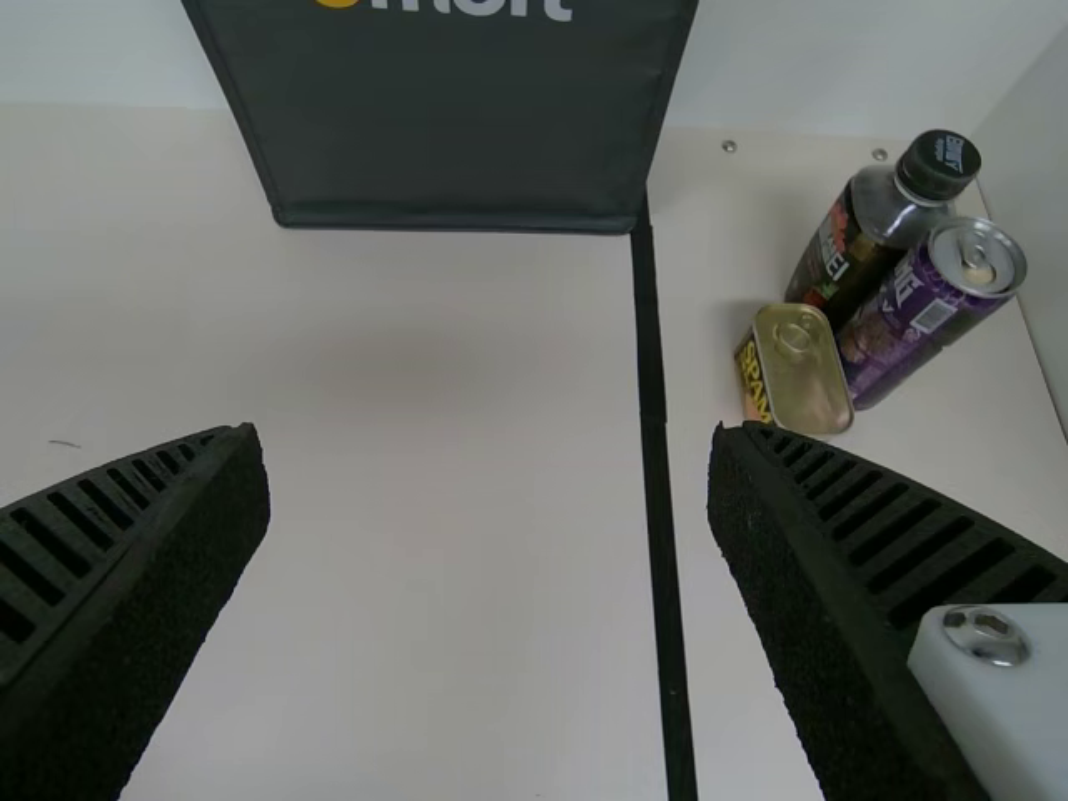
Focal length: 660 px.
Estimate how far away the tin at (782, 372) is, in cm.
43.8
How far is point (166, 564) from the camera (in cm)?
8.2
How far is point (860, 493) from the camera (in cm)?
9.2
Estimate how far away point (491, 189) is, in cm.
49.7
